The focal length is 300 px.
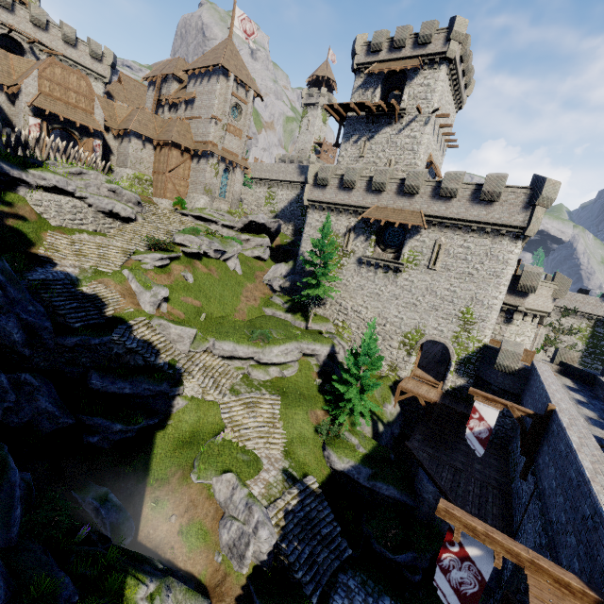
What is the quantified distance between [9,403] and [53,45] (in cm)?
4605

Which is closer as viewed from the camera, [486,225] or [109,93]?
[486,225]

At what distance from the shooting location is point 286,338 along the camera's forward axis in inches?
998

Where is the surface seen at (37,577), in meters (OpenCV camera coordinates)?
(-7.61, 7.91, 8.68)

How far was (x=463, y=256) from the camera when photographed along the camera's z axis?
81.5 feet

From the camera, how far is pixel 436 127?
3259cm

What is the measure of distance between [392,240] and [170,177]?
2668 cm

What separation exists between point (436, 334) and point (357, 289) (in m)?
8.34

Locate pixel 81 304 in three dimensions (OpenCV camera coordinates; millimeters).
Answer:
(-13625, 146, 18672)

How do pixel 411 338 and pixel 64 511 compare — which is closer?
pixel 64 511

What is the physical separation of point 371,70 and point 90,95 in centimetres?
2899

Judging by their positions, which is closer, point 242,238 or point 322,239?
point 322,239

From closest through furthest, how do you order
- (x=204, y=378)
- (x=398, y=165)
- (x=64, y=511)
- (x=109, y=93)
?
(x=64, y=511), (x=204, y=378), (x=398, y=165), (x=109, y=93)

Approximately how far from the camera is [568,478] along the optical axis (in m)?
10.0

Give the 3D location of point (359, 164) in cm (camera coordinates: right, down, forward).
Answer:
(660, -1587, 3491)

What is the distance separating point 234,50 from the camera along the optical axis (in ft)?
121

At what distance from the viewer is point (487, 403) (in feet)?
49.6

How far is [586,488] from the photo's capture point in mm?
8680

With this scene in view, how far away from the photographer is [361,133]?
34.5m

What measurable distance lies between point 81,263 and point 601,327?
6683cm

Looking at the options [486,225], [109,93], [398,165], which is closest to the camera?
[486,225]

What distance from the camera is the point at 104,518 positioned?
13164mm

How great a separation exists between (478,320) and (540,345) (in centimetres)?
3616
